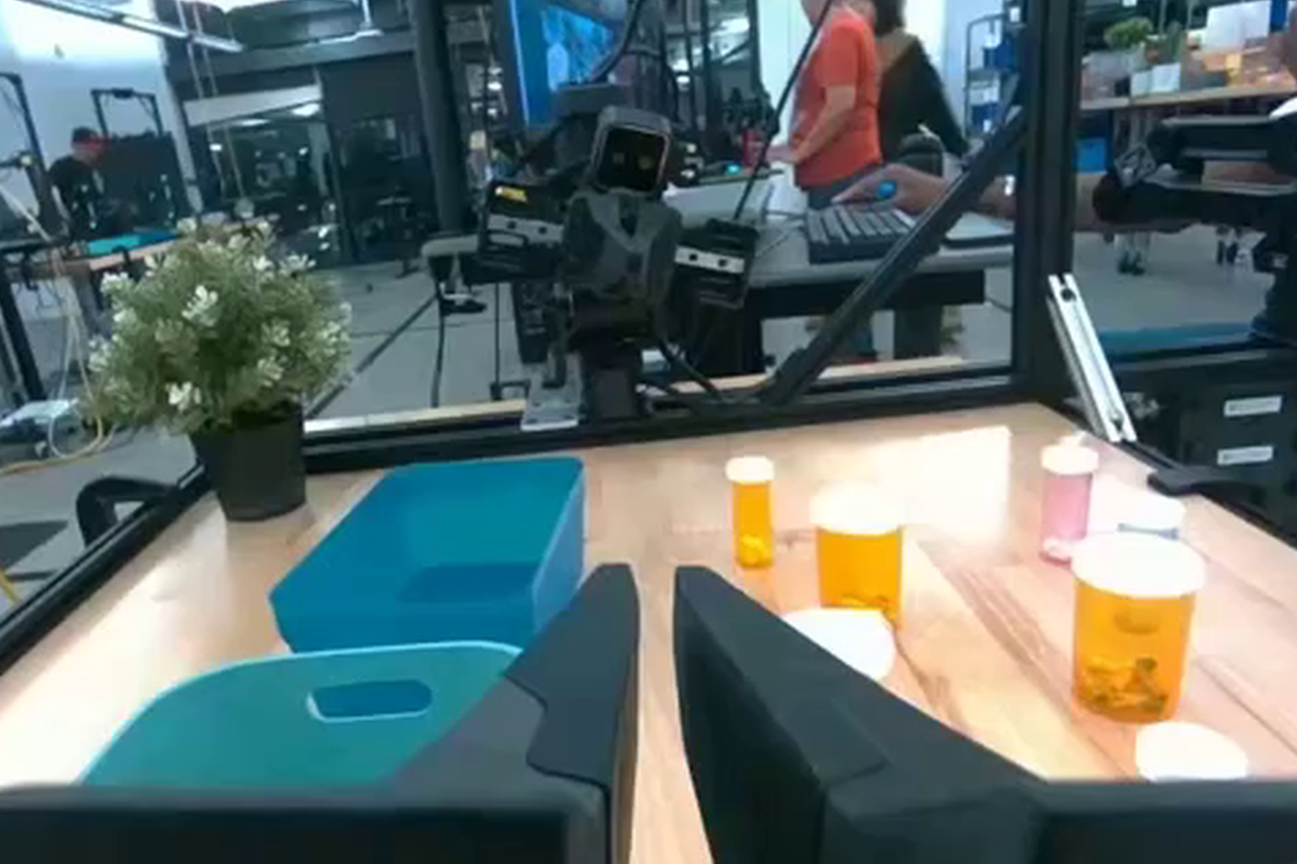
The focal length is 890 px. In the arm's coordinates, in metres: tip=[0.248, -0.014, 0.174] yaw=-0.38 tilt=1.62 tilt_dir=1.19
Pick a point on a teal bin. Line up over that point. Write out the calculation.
Teal bin: pixel (246, 729)
Spot straight below the gripper: below the picture
Error right in the picture ≈ -0.149 m
Error up in the picture ≈ 0.181 m
Picture right, in the arm's axes = (cos(yaw), sin(yaw)) = (cos(-0.38), sin(-0.38)) = (0.929, -0.371)
Picture up, in the arm's axes = (-sin(yaw), cos(yaw)) = (0.371, 0.929)
Move = error right × picture right + error up × picture up = -0.149 × (0.929, -0.371) + 0.181 × (0.371, 0.929) = (-0.071, 0.223) m
Goal = tip + move = (0.248, -0.014) + (-0.071, 0.223) = (0.177, 0.209) m
Length of the move = √((-0.071)² + 0.223²) = 0.234 m
Already lined up (within 0.02 m)? 0.234 ≥ 0.02, so no
